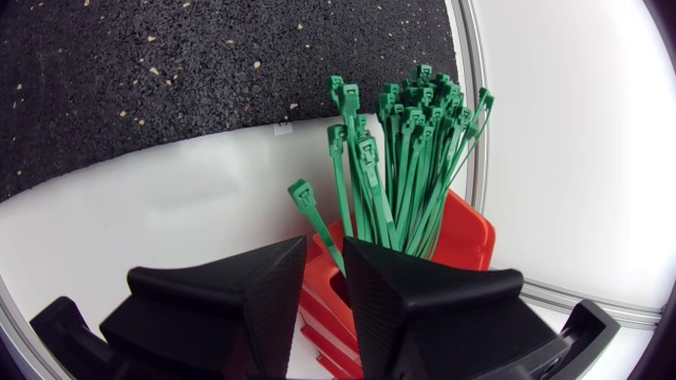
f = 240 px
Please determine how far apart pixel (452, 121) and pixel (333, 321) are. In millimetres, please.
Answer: 139 mm
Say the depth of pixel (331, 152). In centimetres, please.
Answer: That's 10.8 cm.
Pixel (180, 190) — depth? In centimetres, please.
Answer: It's 12.6 cm away.
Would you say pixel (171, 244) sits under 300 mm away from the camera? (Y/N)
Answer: Y
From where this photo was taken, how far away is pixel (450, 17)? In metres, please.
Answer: It's 0.331 m away.
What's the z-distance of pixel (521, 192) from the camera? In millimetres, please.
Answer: 381 mm or so.
